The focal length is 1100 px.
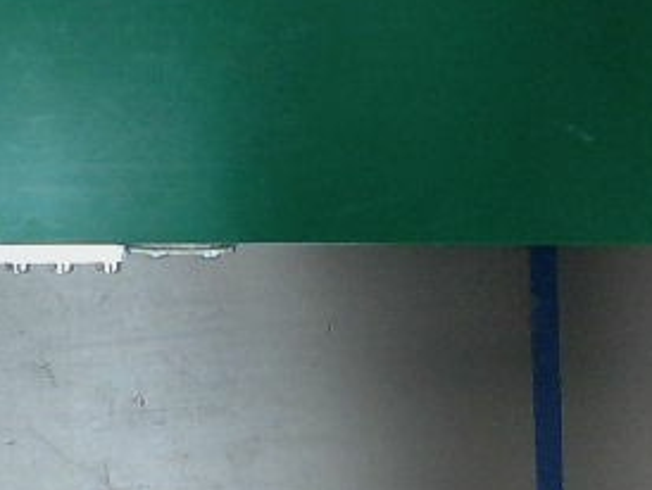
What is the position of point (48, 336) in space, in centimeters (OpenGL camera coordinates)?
(-10.5, -3.4, -40.7)

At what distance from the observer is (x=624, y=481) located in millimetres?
427

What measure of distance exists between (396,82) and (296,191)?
43 millimetres

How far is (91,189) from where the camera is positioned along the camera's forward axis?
0.328 metres

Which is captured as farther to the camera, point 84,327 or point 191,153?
point 84,327

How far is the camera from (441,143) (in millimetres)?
333

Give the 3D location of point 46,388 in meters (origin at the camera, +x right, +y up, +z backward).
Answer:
(-0.106, -0.055, -0.410)

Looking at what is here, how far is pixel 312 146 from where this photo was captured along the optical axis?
1.086 feet

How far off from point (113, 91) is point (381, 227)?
0.293 feet

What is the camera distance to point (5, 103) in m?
0.324

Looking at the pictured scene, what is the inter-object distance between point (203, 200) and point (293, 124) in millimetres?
35

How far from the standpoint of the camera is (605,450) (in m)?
0.425

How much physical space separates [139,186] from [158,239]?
0.017 meters

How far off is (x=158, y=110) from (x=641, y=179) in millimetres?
143

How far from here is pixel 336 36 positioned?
1.079 feet

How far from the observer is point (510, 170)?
335 mm

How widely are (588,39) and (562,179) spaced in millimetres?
40

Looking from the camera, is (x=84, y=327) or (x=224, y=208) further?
(x=84, y=327)

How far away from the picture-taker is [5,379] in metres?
0.408

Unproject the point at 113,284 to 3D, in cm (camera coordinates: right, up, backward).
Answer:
(-7.9, -1.4, -40.7)

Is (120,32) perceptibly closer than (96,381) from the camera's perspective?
Yes
